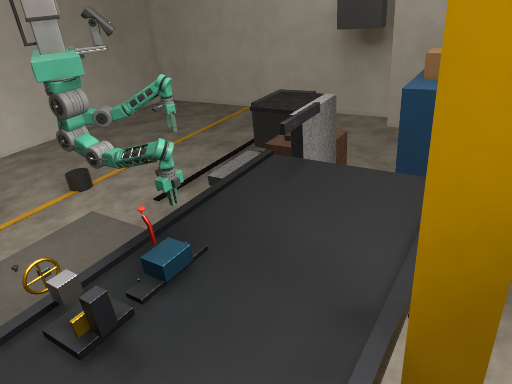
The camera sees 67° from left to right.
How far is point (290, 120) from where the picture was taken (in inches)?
80.77

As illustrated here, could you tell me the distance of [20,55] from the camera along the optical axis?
528.1 cm

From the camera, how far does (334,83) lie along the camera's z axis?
5.607 meters

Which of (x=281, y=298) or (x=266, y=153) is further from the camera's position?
(x=266, y=153)

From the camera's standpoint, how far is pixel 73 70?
1561 mm

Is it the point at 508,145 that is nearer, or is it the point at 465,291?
the point at 508,145

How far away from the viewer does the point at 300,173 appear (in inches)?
80.95

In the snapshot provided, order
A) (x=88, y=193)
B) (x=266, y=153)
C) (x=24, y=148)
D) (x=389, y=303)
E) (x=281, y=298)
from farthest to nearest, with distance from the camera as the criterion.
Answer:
(x=24, y=148), (x=88, y=193), (x=266, y=153), (x=281, y=298), (x=389, y=303)

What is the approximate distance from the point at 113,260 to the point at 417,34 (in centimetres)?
432.0

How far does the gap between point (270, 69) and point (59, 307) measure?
17.647 ft

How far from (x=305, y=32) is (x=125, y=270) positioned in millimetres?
4956

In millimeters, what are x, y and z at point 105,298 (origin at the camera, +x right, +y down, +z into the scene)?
(-424, 300, 1097)

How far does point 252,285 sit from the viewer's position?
130.1 centimetres

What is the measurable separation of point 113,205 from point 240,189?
221.1 centimetres

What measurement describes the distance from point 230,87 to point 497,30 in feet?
20.550

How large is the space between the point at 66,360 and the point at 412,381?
950 millimetres

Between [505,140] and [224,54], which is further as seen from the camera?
[224,54]

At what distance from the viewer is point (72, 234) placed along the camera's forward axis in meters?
3.297

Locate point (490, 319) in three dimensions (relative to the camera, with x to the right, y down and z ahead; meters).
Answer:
(0.505, 0.275, 0.838)

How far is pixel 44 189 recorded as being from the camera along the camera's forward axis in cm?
422.3

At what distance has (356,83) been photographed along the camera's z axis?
17.828ft

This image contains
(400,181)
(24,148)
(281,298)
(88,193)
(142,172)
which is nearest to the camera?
(281,298)

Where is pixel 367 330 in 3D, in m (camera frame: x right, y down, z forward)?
(0.313, 0.388, 1.091)
